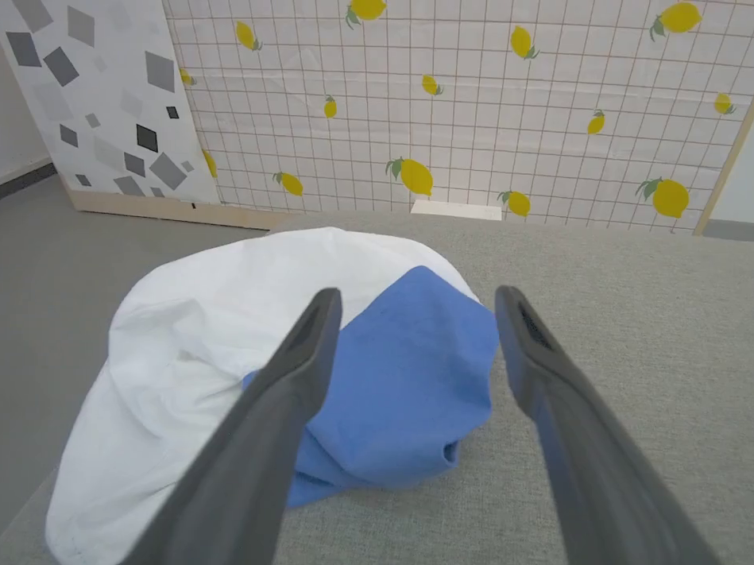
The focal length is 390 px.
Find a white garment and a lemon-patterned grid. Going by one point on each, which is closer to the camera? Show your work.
White garment: at (207, 315), depth ≈ 25.7 cm
Lemon-patterned grid: at (465, 86), depth ≈ 83.8 cm
Compare the depths: 25.7 < 83.8
Closer to the camera: white garment
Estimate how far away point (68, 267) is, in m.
1.061
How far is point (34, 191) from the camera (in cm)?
145.4
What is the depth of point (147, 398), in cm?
23.7
